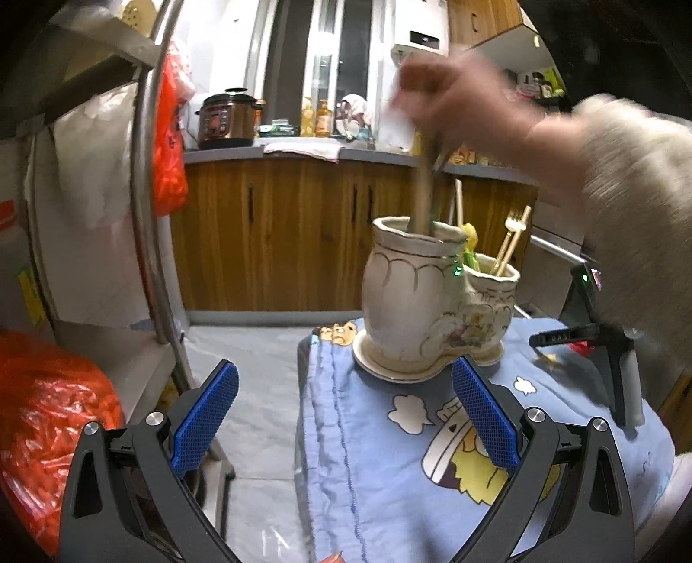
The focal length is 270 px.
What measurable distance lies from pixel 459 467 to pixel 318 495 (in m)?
0.111

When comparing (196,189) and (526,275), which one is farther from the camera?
(196,189)

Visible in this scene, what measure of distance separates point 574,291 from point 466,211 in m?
0.576

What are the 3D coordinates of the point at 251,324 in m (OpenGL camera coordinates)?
(-0.444, -0.176, -1.177)

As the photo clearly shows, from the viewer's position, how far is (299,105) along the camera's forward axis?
1374 mm

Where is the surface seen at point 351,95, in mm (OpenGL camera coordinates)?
(22, 955, -1094)

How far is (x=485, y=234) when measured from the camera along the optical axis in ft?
2.813

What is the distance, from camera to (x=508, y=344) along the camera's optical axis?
0.313 meters

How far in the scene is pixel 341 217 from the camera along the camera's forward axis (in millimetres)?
1029

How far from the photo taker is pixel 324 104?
1367 mm

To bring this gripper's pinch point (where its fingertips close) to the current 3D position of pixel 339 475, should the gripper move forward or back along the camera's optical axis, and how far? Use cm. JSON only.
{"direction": "forward", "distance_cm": 2.5}

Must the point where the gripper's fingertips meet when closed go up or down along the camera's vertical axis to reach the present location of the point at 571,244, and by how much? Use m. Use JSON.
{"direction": "up", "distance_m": 0.140}

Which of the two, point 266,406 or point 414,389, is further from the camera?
point 266,406

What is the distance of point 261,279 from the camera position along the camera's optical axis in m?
1.090

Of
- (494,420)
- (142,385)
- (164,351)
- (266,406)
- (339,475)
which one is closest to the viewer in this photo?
(494,420)

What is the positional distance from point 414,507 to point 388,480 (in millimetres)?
30

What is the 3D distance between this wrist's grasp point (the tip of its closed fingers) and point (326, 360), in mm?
147

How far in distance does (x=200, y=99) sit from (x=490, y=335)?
4.543 feet

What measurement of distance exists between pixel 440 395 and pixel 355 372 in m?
0.090

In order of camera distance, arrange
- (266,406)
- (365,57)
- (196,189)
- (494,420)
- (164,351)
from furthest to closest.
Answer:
(365,57), (196,189), (266,406), (164,351), (494,420)

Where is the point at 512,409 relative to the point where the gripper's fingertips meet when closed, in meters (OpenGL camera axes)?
(0.055, -0.006, 0.061)

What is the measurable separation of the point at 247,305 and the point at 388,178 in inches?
31.78

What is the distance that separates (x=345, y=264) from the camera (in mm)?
1116

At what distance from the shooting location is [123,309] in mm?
606

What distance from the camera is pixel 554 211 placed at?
530 millimetres

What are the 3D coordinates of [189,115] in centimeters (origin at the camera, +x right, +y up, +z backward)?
(-72.1, 77.9, -87.7)

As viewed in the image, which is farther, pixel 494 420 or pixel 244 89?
pixel 244 89
